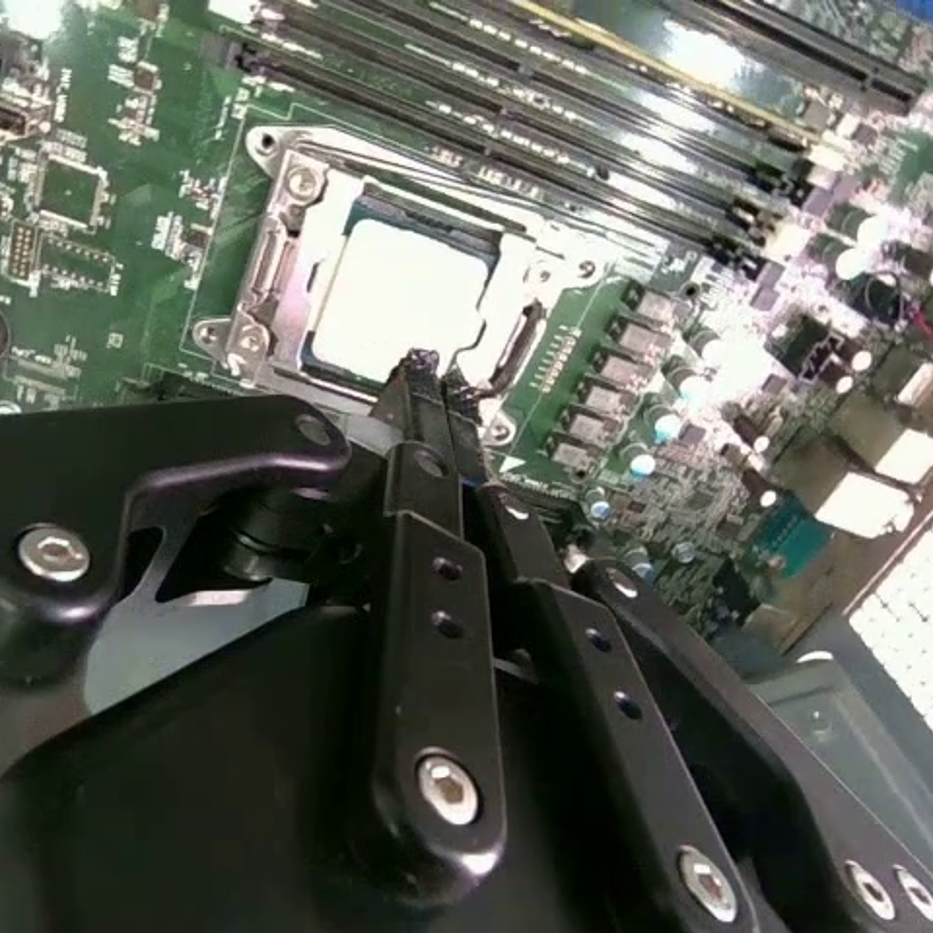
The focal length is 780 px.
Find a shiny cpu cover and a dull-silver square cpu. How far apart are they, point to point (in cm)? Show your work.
Shiny cpu cover: at (267, 263), depth ≈ 20.8 cm
Dull-silver square cpu: at (391, 292), depth ≈ 21.0 cm
Offset across the image ≈ 3.4 cm
Depth offset = 21.0 − 20.8 = 0.2 cm
Total distance = √(offset across the image² + depth offset²) = √(3.4² + 0.2²) = 3.4 cm
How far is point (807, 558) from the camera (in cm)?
25.6
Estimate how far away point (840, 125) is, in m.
0.195
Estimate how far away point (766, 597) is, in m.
0.255
